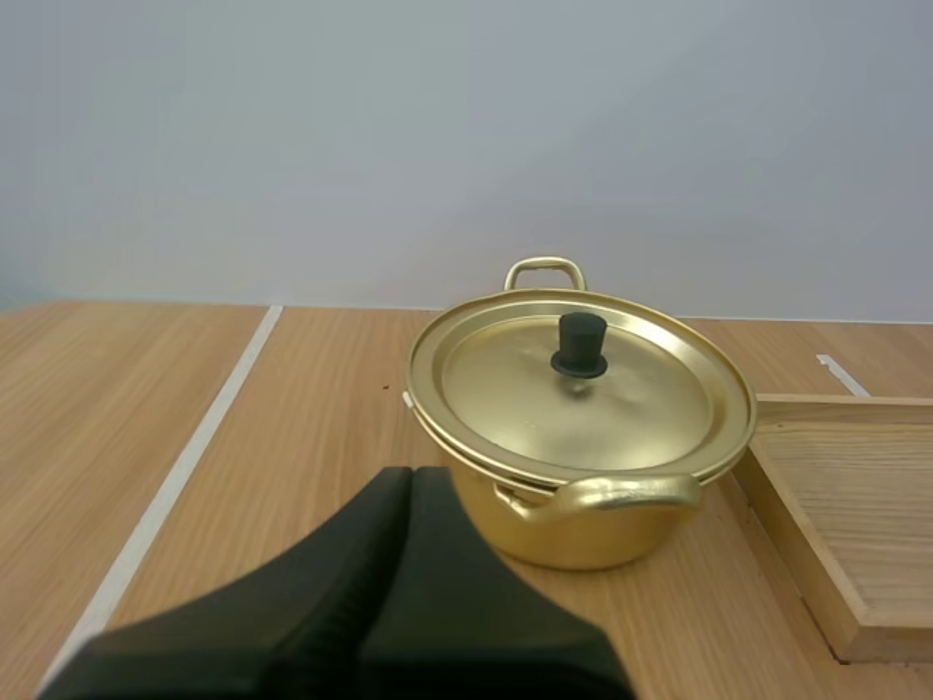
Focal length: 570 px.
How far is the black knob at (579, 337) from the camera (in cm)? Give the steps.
True size ≈ 3.1 cm
Edge pixels: (579, 312), (579, 376)
Size in pixels = 376 - 312 = 64 px
Distance from the camera = focal length * true size / size in pixels = 570 * 3.1 / 64 = 27.6 cm
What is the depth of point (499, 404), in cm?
26.0
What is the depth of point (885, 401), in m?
0.360
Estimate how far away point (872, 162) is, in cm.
42.8
